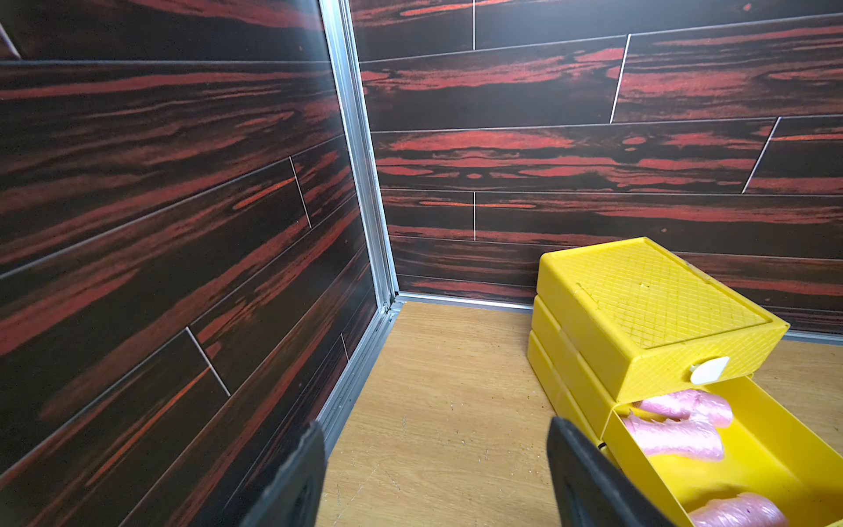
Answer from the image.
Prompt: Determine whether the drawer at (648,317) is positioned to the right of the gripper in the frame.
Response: yes

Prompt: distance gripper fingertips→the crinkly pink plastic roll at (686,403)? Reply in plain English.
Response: From the end effector fingertips to the crinkly pink plastic roll at (686,403) it is 0.423 m.

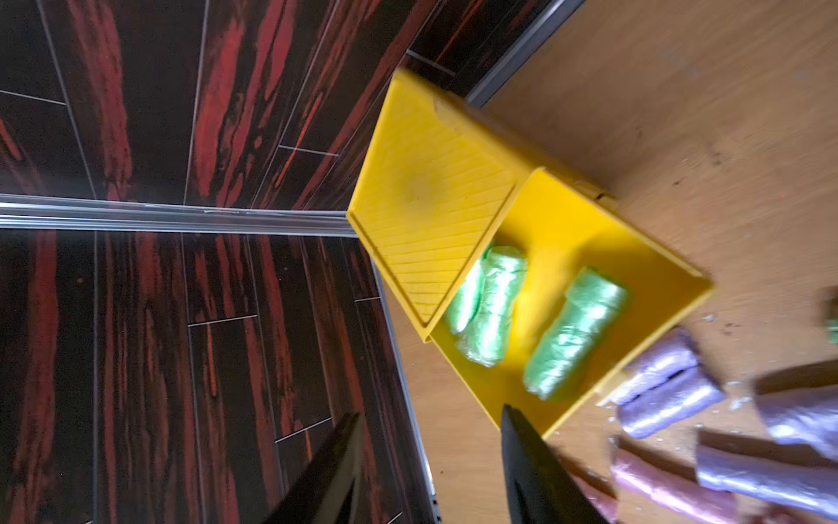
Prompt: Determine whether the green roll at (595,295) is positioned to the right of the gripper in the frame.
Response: yes

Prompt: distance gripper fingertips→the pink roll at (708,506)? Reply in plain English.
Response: From the end effector fingertips to the pink roll at (708,506) it is 0.384 m.

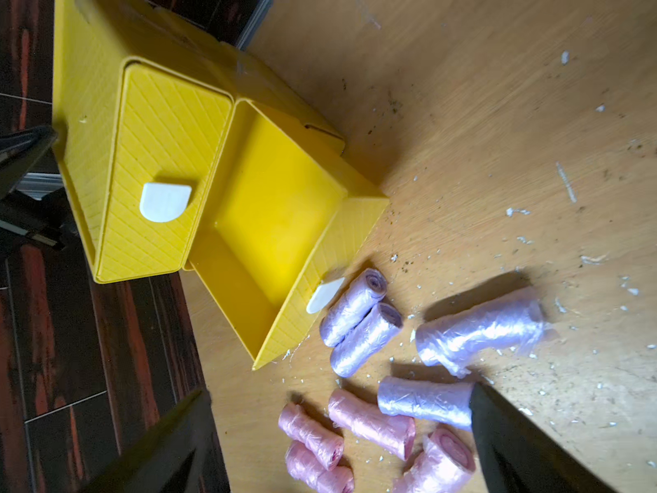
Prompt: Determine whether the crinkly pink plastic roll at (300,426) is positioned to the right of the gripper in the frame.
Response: no

